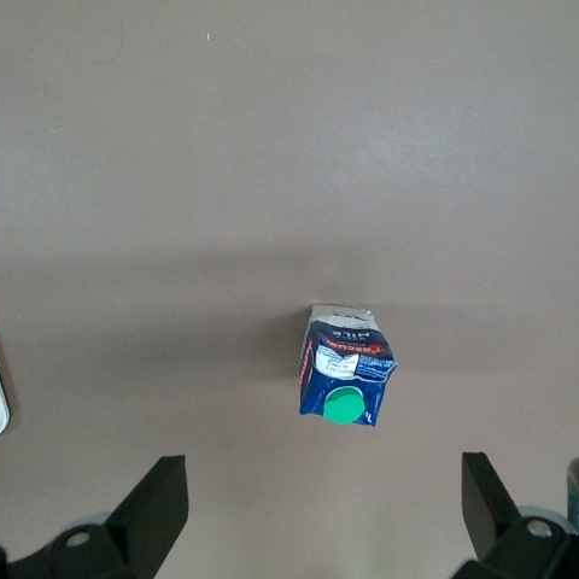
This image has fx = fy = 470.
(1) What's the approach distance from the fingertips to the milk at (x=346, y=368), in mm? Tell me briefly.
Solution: 215 millimetres in the pointing direction.
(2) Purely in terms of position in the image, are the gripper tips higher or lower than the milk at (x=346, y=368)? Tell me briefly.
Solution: In the image, the gripper tips appear lower than the milk at (x=346, y=368).
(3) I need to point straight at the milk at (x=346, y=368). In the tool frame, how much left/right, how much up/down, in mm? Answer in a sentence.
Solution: The gripper should go 6 millimetres right and 28 millimetres down.
